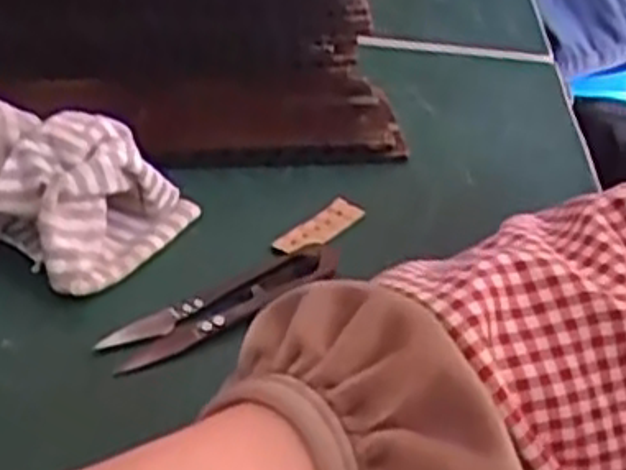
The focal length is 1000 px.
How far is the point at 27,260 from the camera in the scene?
40.1 centimetres

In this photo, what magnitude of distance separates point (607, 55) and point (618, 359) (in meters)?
1.027

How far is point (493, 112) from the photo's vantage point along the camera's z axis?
530 millimetres

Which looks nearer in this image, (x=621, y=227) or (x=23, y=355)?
(x=621, y=227)

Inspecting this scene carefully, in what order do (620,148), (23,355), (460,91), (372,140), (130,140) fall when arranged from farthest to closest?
(620,148), (460,91), (372,140), (130,140), (23,355)

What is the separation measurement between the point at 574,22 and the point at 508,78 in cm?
56.1

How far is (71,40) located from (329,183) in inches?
5.54

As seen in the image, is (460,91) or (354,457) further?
(460,91)

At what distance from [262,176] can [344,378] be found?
24.3 cm

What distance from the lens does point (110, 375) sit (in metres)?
0.357

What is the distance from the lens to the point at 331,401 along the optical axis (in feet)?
0.767

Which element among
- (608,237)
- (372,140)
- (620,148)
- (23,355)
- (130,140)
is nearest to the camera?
(608,237)

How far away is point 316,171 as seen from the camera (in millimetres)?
476

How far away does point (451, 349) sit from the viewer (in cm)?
24.7

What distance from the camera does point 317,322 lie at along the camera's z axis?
0.832ft

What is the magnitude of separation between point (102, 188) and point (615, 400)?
21.4cm

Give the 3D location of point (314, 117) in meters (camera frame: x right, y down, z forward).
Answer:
(0.001, -0.059, 0.504)

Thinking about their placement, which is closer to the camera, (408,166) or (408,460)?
(408,460)

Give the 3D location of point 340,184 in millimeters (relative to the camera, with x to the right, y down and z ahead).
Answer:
(13, -24, 479)

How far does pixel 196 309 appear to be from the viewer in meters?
0.383

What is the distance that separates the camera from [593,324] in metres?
0.272

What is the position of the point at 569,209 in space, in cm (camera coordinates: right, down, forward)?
(8.3, -0.8, 32.1)

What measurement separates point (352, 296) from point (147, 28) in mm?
282
